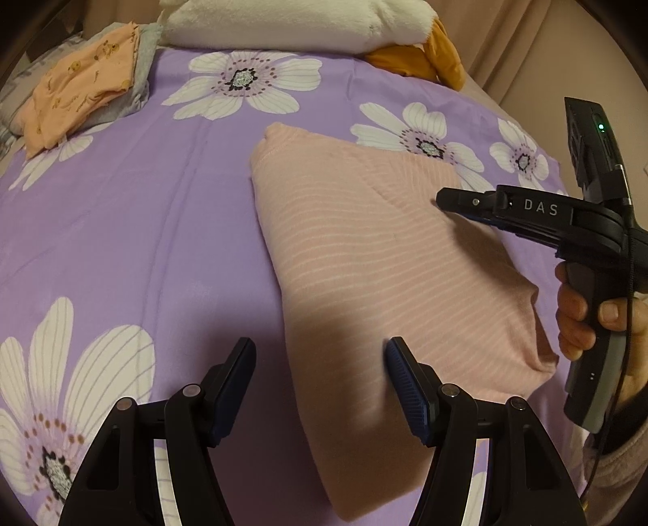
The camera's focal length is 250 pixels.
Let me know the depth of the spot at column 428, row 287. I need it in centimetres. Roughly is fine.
about 14 cm
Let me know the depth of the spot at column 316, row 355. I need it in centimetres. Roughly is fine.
about 10 cm
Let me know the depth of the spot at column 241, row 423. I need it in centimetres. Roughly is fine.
about 11 cm
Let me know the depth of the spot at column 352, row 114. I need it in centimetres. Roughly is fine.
about 29 cm
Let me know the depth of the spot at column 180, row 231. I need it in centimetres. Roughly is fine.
about 15 cm
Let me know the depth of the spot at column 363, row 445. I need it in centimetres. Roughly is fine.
about 9 cm
